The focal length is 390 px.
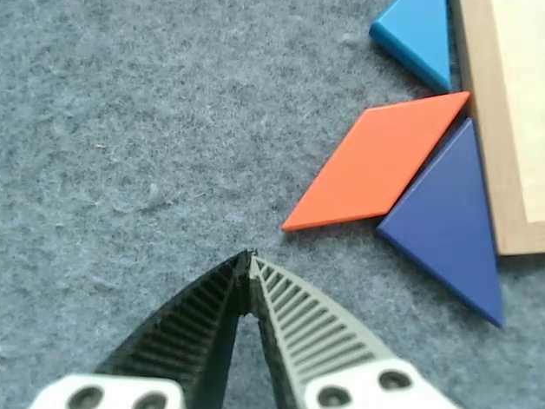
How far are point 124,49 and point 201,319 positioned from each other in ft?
0.357

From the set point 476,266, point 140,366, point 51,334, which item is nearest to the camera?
point 140,366

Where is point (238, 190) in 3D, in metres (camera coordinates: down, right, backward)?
(-0.005, -0.012, -0.139)

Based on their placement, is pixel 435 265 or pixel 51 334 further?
pixel 51 334

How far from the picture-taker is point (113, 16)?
152mm

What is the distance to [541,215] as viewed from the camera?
0.119 meters

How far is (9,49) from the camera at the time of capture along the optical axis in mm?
156

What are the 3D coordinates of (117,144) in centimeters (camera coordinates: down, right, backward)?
(-2.2, -5.8, -14.6)

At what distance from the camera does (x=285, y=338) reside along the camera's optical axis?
0.294 ft

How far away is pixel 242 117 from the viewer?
0.142 m

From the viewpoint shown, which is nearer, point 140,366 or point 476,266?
point 140,366

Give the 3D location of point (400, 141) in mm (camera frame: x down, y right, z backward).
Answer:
(-20, 41, -126)

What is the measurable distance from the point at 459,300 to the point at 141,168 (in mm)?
118

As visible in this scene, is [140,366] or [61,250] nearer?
[140,366]

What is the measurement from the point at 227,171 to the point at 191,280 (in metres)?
0.041

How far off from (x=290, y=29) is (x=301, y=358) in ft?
0.370

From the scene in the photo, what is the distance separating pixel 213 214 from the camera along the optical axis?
13.9 centimetres

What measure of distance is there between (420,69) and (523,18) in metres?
0.038

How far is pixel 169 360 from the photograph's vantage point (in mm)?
85

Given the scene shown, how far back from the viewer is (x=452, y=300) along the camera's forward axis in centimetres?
12.7

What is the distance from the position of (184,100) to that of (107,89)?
31mm

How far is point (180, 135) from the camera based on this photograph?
143mm

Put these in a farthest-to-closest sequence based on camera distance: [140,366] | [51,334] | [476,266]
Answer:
[51,334]
[476,266]
[140,366]
